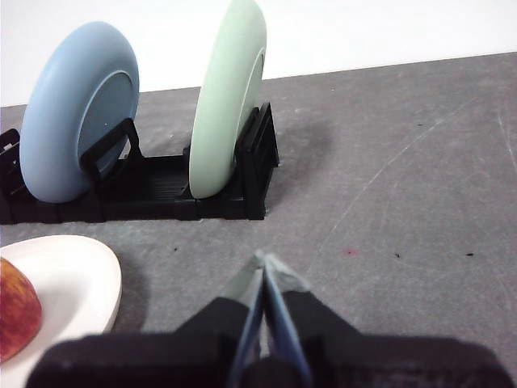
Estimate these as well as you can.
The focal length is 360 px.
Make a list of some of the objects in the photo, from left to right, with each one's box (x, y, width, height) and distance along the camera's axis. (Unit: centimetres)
- white plate: [0, 235, 121, 153], 32.0 cm
- red apple: [0, 258, 42, 103], 25.4 cm
- blue plate: [20, 22, 119, 181], 33.2 cm
- white plate: [189, 0, 78, 198], 28.3 cm

